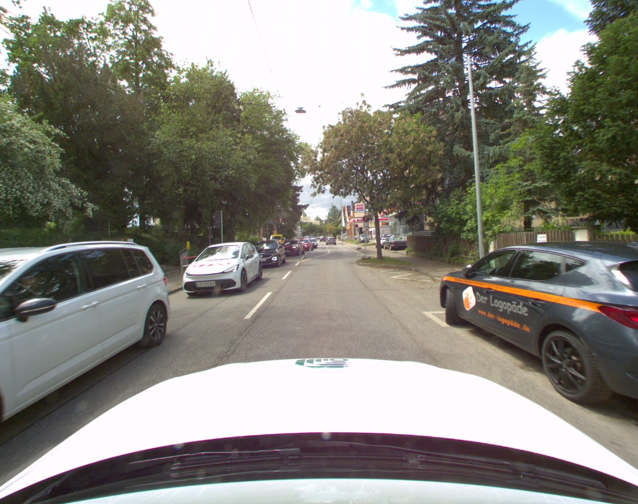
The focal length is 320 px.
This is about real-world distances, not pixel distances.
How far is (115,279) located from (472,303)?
494 centimetres

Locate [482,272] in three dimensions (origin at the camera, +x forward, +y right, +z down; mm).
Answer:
(4708, 2350, 278)

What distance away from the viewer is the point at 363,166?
18.5 metres

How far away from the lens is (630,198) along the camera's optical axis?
6.23m

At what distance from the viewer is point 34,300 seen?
2.89 m

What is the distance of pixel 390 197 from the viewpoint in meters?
15.6

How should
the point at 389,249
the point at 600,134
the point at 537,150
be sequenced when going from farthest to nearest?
the point at 389,249, the point at 537,150, the point at 600,134

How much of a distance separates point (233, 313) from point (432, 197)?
18.4 metres

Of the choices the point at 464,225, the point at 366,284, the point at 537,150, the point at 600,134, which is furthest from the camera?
the point at 464,225

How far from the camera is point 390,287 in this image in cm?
950

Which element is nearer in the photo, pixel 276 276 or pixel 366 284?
pixel 366 284

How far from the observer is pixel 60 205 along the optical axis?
38.6 ft

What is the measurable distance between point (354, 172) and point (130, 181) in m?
11.6

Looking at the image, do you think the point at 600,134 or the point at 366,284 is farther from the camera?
the point at 366,284

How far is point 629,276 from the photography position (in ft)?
9.14

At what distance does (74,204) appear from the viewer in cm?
1491

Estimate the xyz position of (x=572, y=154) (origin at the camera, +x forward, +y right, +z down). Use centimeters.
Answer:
(702, 555, -211)

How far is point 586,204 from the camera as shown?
6753 mm

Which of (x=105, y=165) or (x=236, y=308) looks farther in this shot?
(x=105, y=165)

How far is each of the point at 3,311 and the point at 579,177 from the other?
914 centimetres

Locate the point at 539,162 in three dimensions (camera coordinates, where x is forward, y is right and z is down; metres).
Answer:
(7.34, 5.03, -2.03)

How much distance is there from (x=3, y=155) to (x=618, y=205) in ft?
56.7

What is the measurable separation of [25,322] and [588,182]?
9.33 m
